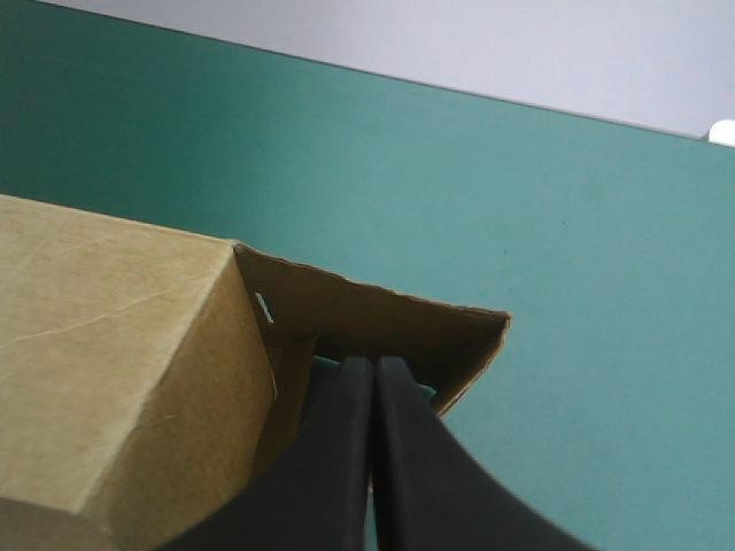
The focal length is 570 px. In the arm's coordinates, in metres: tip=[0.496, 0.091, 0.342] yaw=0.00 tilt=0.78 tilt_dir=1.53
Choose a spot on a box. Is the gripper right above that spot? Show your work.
Box: at (159, 347)
Where the gripper would land: (344, 465)
Error right in the picture ~ -0.064 m
Error up in the picture ~ 0.023 m
Picture right, in the arm's axes = (cos(yaw), sin(yaw)) = (cos(0.00), sin(0.00)) = (1.000, 0.000)
Picture up, in the arm's axes = (-sin(yaw), cos(yaw)) = (0.000, 1.000)
Move = error right * picture right + error up * picture up = -0.064 * (1.000, 0.000) + 0.023 * (0.000, 1.000) = (-0.064, 0.023) m
Goal = tip + move = (0.496, 0.091) + (-0.064, 0.023) = (0.432, 0.114) m
Distance to move = sqrt((-0.064)**2 + 0.023**2) = 0.068 m
Lined up (within 0.02 m)? 0.068 >= 0.02, so no
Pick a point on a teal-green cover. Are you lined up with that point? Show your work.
Teal-green cover: at (586, 226)
Where the gripper would land: (344, 465)
Error right in the picture ~ 0.179 m
Error up in the picture ~ 0.175 m
Picture right, in the arm's axes = (cos(yaw), sin(yaw)) = (cos(0.00), sin(0.00)) = (1.000, 0.000)
Picture up, in the arm's axes = (-sin(yaw), cos(yaw)) = (0.000, 1.000)
Move = error right * picture right + error up * picture up = 0.179 * (1.000, 0.000) + 0.175 * (0.000, 1.000) = (0.179, 0.175) m
Goal = tip + move = (0.496, 0.091) + (0.179, 0.175) = (0.675, 0.266) m
Distance to move = sqrt(0.179**2 + 0.175**2) = 0.250 m
Lined up (within 0.02 m)? 0.250 >= 0.02, so no
